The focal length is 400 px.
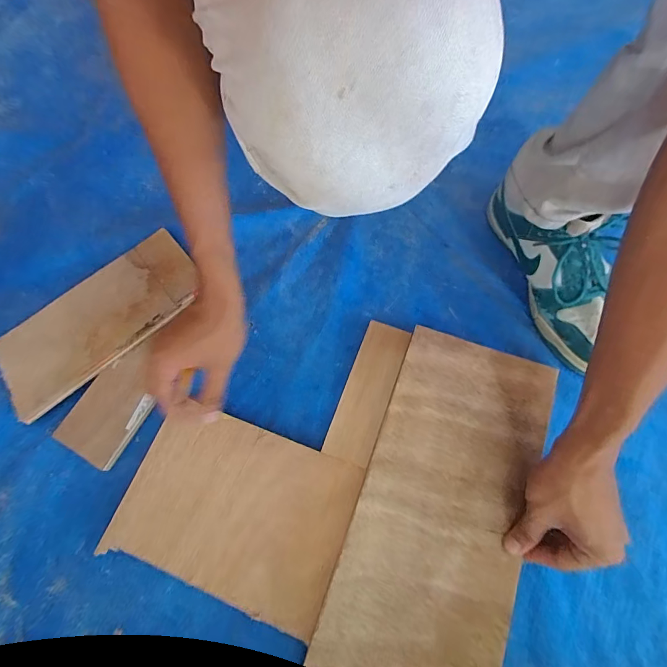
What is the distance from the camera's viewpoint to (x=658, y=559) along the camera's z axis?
0.401 metres

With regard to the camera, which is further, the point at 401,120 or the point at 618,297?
the point at 618,297

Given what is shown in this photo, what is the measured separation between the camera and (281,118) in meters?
0.170

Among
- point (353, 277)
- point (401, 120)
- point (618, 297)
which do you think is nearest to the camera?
point (401, 120)

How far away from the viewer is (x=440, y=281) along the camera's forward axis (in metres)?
0.530

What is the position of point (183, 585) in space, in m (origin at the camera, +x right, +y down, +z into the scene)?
(-0.154, 0.259, 0.407)

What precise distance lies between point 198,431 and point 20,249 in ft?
1.337

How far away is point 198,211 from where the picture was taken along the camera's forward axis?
0.351 meters

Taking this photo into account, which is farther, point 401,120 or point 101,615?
point 101,615

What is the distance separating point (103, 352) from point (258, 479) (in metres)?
0.241

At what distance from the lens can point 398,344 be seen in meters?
0.478

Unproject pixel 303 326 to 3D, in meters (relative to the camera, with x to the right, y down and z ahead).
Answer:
(-0.039, -0.009, 0.509)

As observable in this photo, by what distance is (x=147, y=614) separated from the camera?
408 millimetres

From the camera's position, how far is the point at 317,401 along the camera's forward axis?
469mm

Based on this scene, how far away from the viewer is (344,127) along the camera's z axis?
16.6 centimetres

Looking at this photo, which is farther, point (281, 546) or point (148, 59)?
point (281, 546)

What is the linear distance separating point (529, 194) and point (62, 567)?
2.097 feet

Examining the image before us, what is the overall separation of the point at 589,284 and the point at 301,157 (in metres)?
0.401

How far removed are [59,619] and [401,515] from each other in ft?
1.201

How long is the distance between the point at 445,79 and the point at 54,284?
0.578 meters

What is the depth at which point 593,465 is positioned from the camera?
31.0 centimetres

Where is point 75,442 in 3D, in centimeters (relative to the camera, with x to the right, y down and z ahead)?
(-29.3, 12.4, 44.9)

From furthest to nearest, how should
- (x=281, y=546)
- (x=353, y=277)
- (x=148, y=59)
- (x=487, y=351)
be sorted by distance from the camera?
(x=353, y=277) > (x=487, y=351) > (x=281, y=546) > (x=148, y=59)
